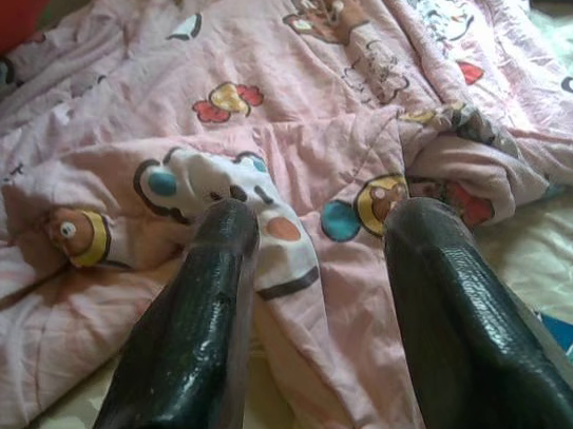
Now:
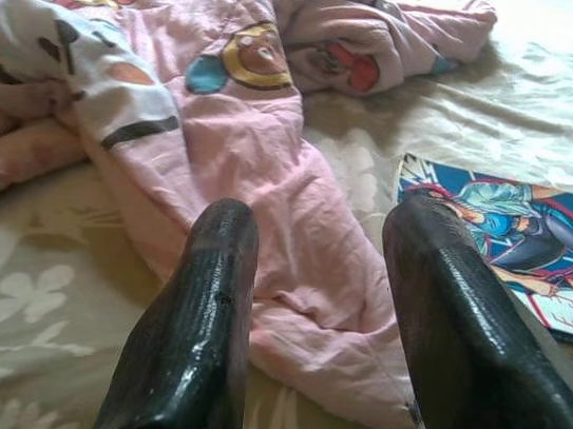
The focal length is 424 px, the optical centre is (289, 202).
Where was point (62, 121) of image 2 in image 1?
hidden
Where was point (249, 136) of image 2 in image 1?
[381, 295]
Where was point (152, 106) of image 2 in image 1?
[301, 262]
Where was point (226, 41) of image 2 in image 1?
[359, 188]
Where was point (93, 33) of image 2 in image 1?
[255, 189]
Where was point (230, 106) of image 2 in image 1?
[362, 256]
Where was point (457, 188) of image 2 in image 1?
[566, 343]
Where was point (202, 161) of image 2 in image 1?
[337, 311]
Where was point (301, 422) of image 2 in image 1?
out of view
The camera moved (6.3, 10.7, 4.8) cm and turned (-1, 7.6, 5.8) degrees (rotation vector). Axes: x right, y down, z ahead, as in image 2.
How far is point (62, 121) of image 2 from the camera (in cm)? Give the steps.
Same point in image 1: hidden, so can't triangulate
Depth ≈ 31.8 cm
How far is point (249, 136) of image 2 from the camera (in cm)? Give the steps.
Same point in image 1: (381, 295)
Lens distortion: small
Without the rotation = (381, 295) rotated by (1, -7.6, -5.8) degrees = (332, 279)
Disparity in y = 279 − 136 = 143 px
Pixels from centre = 279 − 202 = 77 px
Depth = (focal length × move down − pixels from centre × move ahead) / disparity = (424 × 10.7 − 77 × 4.8) / 143 = (4536.8 − 369.6) / 143 = 4167.2 / 143 = 29.1 cm
